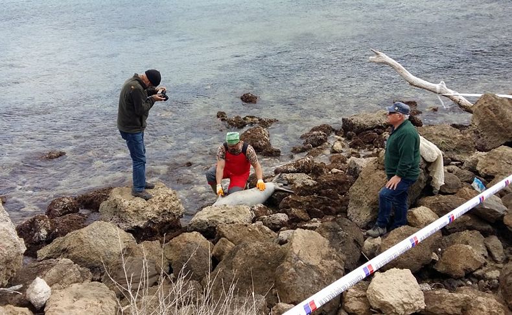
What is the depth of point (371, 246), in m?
6.539
